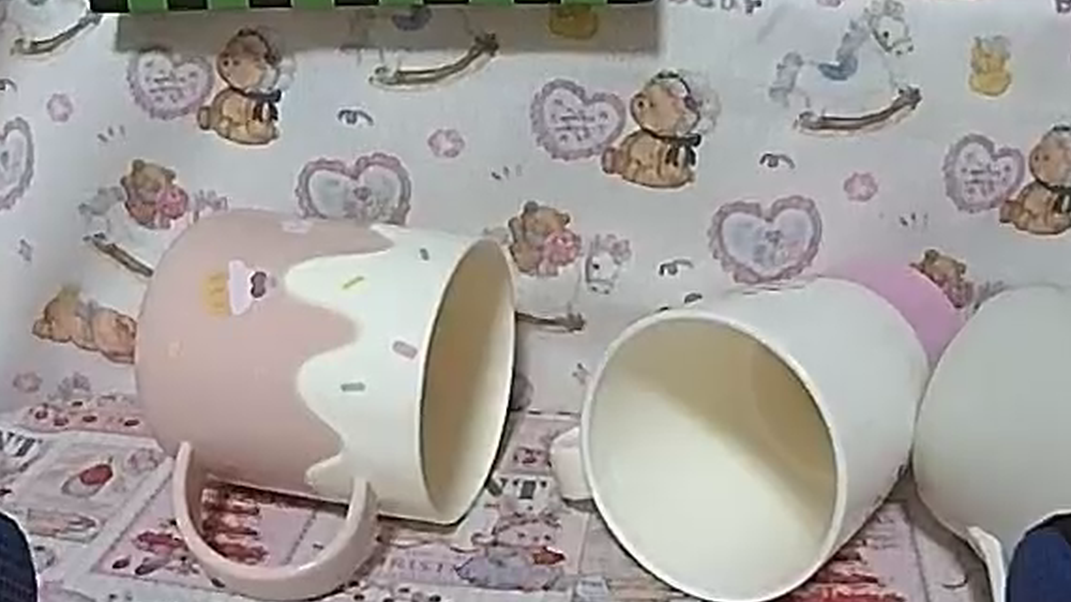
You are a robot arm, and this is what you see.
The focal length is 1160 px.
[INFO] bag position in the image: can't see any bag
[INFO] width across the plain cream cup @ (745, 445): 90 mm
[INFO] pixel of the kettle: not visible
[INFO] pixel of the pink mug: (327, 385)
